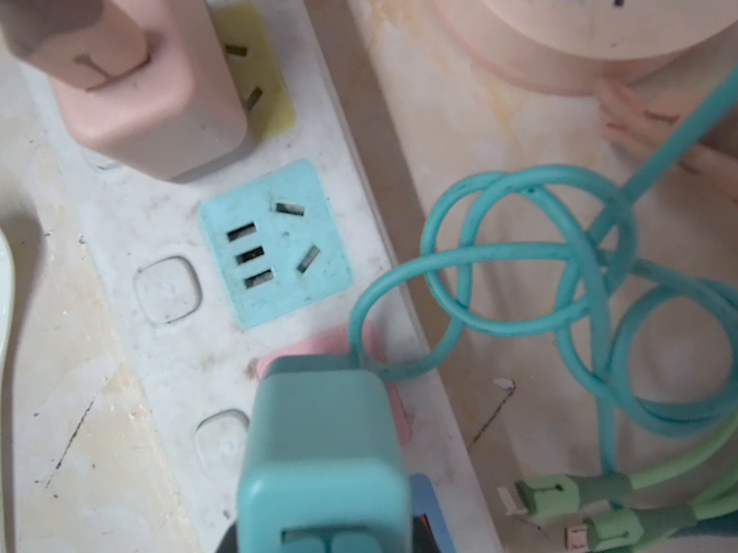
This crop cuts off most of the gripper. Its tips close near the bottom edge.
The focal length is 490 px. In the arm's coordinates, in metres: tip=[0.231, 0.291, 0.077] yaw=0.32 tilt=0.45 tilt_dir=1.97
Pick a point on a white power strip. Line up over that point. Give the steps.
White power strip: pixel (196, 355)
Going straight down, the gripper lands at: (320, 546)
Error right in the picture ~ -0.034 m
Error up in the picture ~ 0.028 m
Picture right, in the arm's axes = (cos(yaw), sin(yaw)) = (cos(0.32), sin(0.32)) = (0.949, 0.315)
Picture up, in the arm's axes = (-sin(yaw), cos(yaw)) = (-0.315, 0.949)
Move = error right * picture right + error up * picture up = -0.034 * (0.949, 0.315) + 0.028 * (-0.315, 0.949) = (-0.041, 0.016) m
Target = tip + move = (0.231, 0.291) + (-0.041, 0.016) = (0.190, 0.307) m
Distance to move = sqrt((-0.041)**2 + 0.016**2) = 0.044 m
Lined up to begin with (within 0.02 m)? 0.044 >= 0.02, so no
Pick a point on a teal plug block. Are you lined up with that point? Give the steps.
Teal plug block: pixel (324, 483)
Going straight down, the gripper lands at: (320, 546)
Error right in the picture ~ 0.002 m
Error up in the picture ~ 0.022 m
Picture right, in the arm's axes = (cos(yaw), sin(yaw)) = (cos(0.32), sin(0.32)) = (0.949, 0.315)
Picture up, in the arm's axes = (-sin(yaw), cos(yaw)) = (-0.315, 0.949)
Move = error right * picture right + error up * picture up = 0.002 * (0.949, 0.315) + 0.022 * (-0.315, 0.949) = (-0.005, 0.022) m
Target = tip + move = (0.231, 0.291) + (-0.005, 0.022) = (0.226, 0.313) m
Distance to move = sqrt((-0.005)**2 + 0.022**2) = 0.023 m
Lined up (within 0.02 m)? 0.023 >= 0.02, so no
